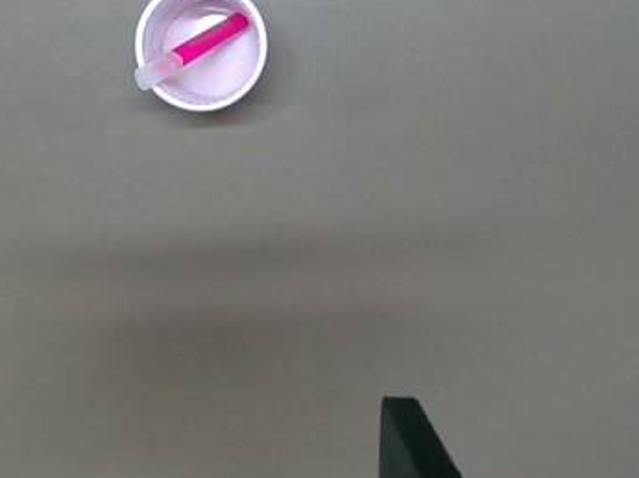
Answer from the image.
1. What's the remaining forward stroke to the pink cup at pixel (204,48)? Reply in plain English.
The forward offset of the pink cup at pixel (204,48) from the gripper's fingertips along the approach axis is 367 millimetres.
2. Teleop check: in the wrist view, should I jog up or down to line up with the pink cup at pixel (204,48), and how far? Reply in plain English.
From the hand camera's perspective, the pink cup at pixel (204,48) is offset from the gripper centerline by 99 millimetres up.
